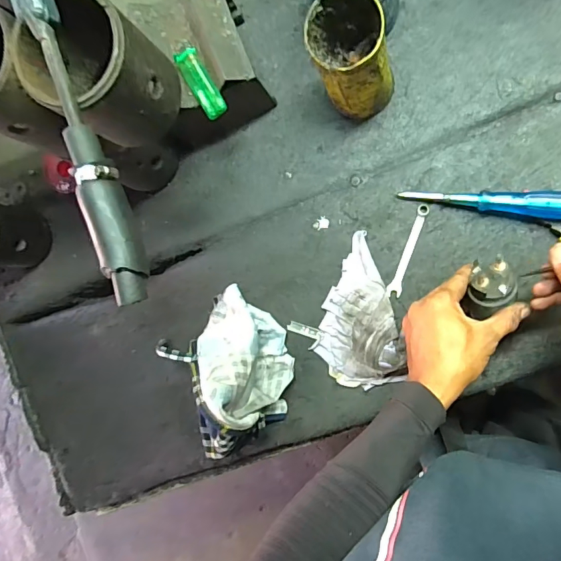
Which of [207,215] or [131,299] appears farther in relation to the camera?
[207,215]

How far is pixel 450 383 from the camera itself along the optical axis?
0.366 meters

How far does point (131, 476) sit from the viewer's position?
0.619 m

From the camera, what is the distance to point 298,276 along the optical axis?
1.789 ft

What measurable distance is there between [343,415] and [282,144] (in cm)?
34.3

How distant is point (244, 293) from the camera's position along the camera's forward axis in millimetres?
559

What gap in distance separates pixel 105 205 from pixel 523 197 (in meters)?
0.388

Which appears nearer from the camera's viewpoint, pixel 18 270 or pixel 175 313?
pixel 175 313

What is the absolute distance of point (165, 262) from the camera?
0.609m

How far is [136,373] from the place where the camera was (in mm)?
614

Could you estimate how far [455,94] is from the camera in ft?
1.579

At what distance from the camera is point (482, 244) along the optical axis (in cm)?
46.8

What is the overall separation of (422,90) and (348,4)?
12.0 cm

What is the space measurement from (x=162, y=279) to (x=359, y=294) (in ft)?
0.873

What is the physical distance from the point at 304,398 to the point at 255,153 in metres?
0.311

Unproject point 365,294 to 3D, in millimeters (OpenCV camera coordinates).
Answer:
(102, 18, 491)

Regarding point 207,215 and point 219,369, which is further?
point 207,215

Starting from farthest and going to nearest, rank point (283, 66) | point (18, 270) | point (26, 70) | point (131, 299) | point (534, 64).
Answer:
1. point (18, 270)
2. point (283, 66)
3. point (534, 64)
4. point (26, 70)
5. point (131, 299)

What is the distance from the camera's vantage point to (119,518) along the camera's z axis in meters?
1.696

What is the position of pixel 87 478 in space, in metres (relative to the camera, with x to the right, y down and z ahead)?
(-0.262, 0.281, 0.637)

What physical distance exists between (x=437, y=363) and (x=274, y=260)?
25.3cm

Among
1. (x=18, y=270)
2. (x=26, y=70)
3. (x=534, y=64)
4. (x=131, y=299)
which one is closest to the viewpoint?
(x=131, y=299)

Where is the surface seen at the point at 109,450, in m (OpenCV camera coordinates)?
(-0.231, 0.240, 0.632)
